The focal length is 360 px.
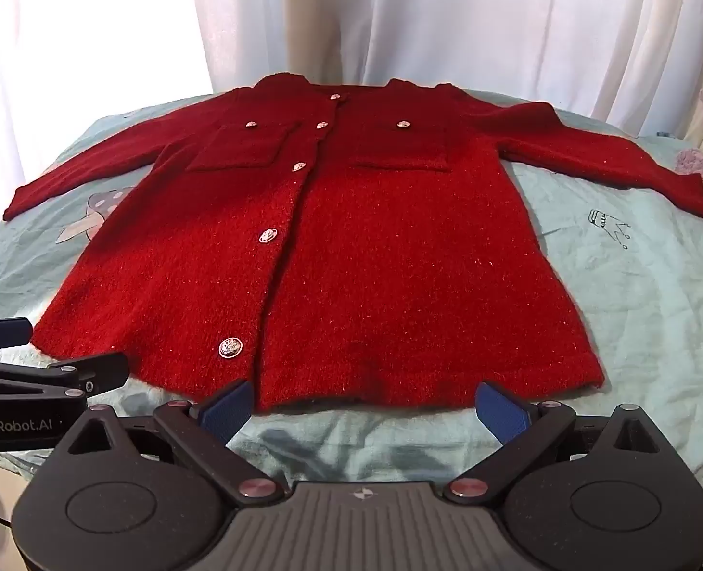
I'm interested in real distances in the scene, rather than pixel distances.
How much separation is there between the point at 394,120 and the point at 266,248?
26.8cm

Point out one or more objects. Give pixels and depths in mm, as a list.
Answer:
- teal sheet (648,281): 244 mm

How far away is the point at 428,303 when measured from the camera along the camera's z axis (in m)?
0.235

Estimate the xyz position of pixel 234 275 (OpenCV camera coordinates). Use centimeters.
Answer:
(-9.2, -0.8, 26.9)

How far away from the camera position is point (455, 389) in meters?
0.192

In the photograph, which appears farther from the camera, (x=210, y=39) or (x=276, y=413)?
(x=210, y=39)

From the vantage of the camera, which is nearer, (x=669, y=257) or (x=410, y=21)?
(x=669, y=257)

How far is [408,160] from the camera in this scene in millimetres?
353

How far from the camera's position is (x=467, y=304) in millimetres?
231

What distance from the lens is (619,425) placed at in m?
0.065

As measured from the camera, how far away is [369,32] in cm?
49.9

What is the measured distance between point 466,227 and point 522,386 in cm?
14.5

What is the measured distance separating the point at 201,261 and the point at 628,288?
0.368 meters

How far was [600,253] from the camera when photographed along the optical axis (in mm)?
272

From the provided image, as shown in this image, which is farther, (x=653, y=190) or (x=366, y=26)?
(x=366, y=26)

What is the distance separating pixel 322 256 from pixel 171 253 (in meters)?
0.145

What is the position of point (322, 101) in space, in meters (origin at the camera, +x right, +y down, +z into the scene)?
(-0.047, -0.279, 0.488)

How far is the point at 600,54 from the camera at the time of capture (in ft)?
1.344
